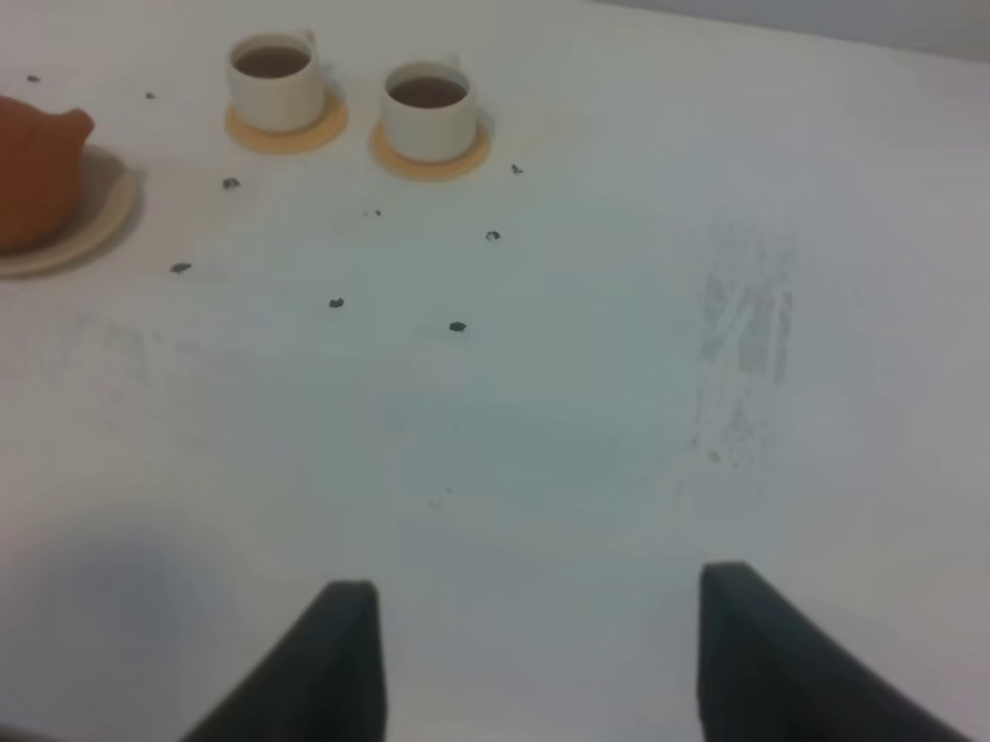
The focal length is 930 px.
Q1. At what distance from the camera does the cups located at x=277, y=81 appear?
[a] 1.163 metres
[b] 0.247 metres
[c] 2.522 metres
[d] 0.536 metres
A1. d

Q2. Can I get the width of the cups located at x=277, y=81?
[a] 0.038 metres
[b] 0.055 metres
A2. b

